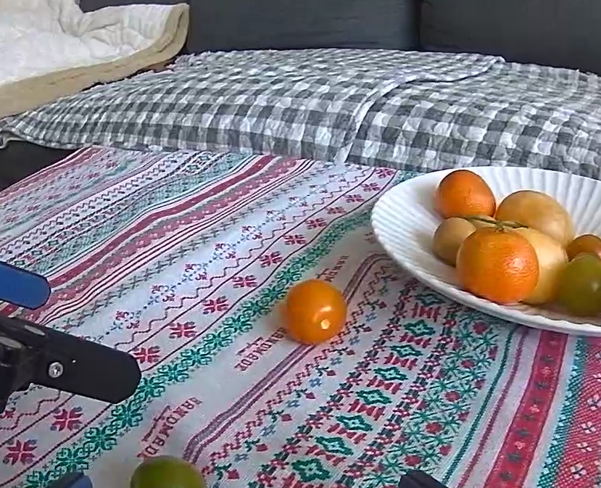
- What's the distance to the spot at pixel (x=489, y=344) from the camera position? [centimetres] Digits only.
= 24.9
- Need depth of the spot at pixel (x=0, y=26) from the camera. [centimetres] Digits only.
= 120.5
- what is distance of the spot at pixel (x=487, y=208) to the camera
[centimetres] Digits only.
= 31.5
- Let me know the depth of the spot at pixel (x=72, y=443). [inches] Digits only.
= 8.4
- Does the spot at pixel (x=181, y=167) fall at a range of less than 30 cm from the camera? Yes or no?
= no
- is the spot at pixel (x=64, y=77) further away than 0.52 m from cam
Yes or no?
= yes
